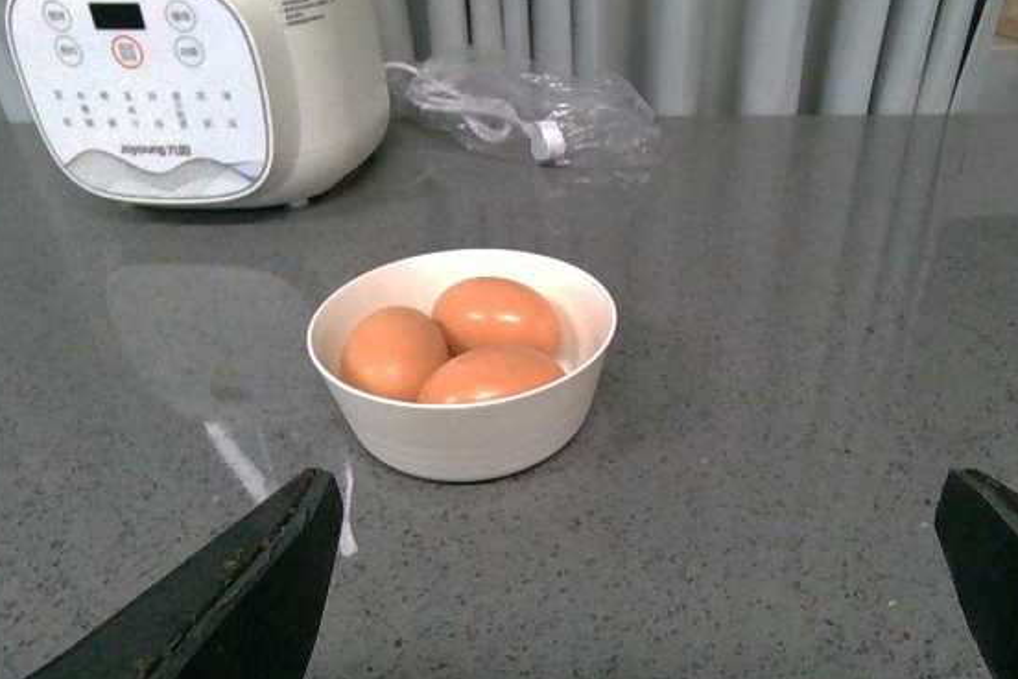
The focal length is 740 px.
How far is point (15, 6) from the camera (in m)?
0.409
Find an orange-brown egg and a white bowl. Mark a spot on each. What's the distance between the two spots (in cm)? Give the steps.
Orange-brown egg: at (484, 310), depth ≈ 30.2 cm
White bowl: at (487, 440), depth ≈ 24.8 cm
Gap in the image plane ≈ 4.5 cm
Depth gap = 30.2 − 24.8 = 5.4 cm
Distance = √(gap in the image plane² + depth gap²) = √(4.5² + 5.4²) = 7.0 cm
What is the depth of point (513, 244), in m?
0.454
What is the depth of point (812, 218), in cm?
48.8
